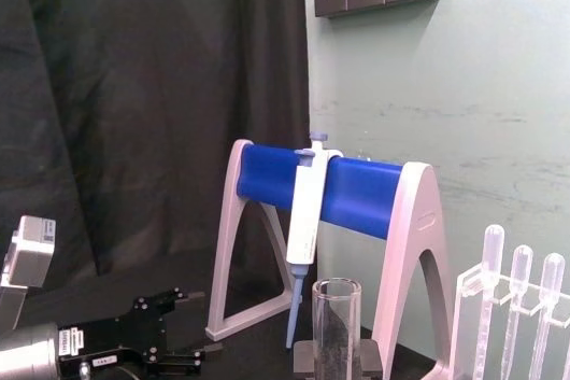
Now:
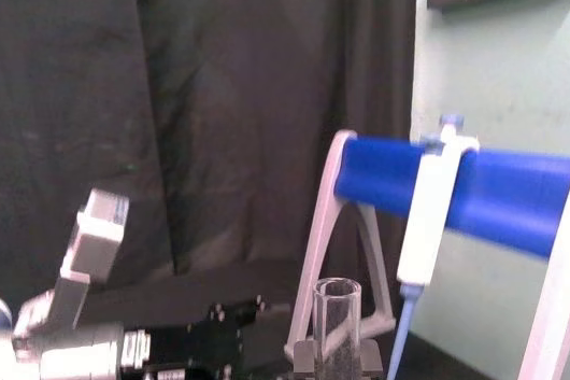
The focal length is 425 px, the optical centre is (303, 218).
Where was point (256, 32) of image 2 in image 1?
[158, 41]
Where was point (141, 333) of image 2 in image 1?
[74, 329]
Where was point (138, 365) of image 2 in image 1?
[74, 354]
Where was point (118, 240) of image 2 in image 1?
[50, 255]
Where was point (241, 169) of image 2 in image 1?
[154, 170]
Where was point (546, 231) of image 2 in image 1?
[385, 220]
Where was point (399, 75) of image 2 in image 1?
[296, 77]
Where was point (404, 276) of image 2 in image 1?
[291, 260]
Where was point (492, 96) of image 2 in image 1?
[374, 95]
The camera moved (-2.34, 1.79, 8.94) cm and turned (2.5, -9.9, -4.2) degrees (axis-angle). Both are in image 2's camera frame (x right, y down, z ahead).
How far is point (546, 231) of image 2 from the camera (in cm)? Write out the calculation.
Same point in image 1: (385, 220)
Lens distortion: small
With the camera's turn undone = (385, 220) rotated by (-2.5, 9.9, 4.2) degrees = (464, 248)
Disparity in x = 464 - 546 = -82 px
Pixels from centre = 464 - 303 = 161 px
Depth = (focal length * move right - pixels from centre * move ahead) / disparity = (425 * (-2.34) - 161 * 8.94) / (-82) = (-994.5 - 1439.34) / (-82) = -2433.84 / (-82) = 29.7 cm
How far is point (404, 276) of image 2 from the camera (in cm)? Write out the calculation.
Same point in image 1: (291, 260)
Lens distortion: small
With the camera's turn undone = (291, 260) rotated by (-2.5, 9.9, 4.2) degrees = (361, 281)
Disparity in x = 361 - 404 = -43 px
Pixels from centre = 361 - 303 = 58 px
Depth = (focal length * move right - pixels from centre * move ahead) / disparity = (425 * (-2.34) - 58 * 8.94) / (-43) = (-994.5 - 518.52) / (-43) = -1513.02 / (-43) = 35.2 cm
